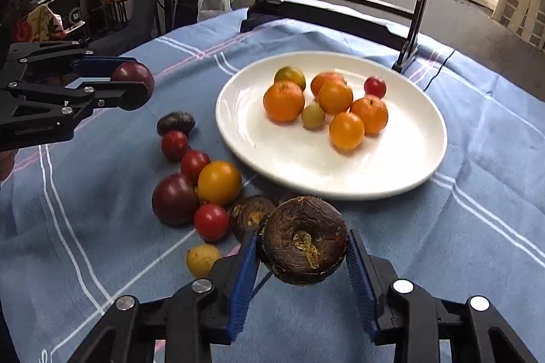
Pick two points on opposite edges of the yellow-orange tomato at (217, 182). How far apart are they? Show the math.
Physical span ≈ 3.6 cm
Edge pixels: (198, 180), (242, 186)
Span in pixels = √((242 − 198)² + (186 − 180)²) = 44 px
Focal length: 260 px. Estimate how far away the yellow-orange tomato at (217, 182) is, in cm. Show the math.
Depth = focal length × physical span / span in pixels = 260 × 3.6 / 44 = 21.3 cm
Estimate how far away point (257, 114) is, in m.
0.293
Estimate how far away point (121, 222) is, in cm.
19.2
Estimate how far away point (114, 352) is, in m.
0.040
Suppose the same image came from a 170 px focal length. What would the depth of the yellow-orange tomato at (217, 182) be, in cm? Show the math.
Depth = focal length × physical span / span in pixels = 170 × 3.6 / 44 = 13.9 cm
